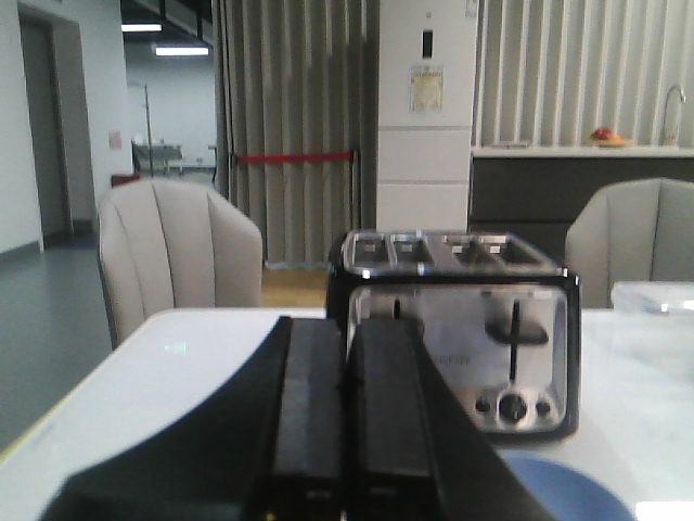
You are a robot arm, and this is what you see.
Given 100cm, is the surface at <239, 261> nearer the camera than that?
no
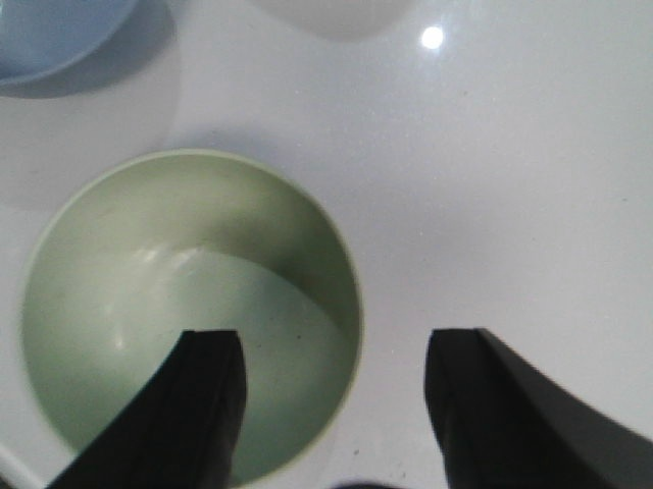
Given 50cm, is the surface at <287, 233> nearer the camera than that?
yes
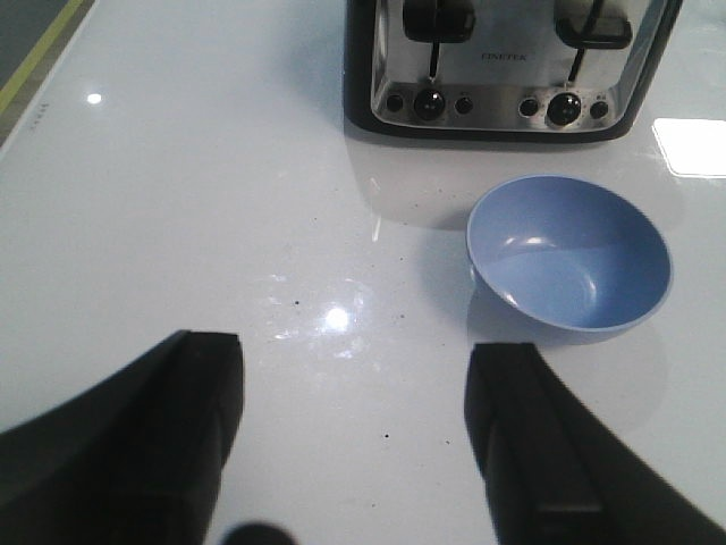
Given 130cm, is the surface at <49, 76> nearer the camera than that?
yes
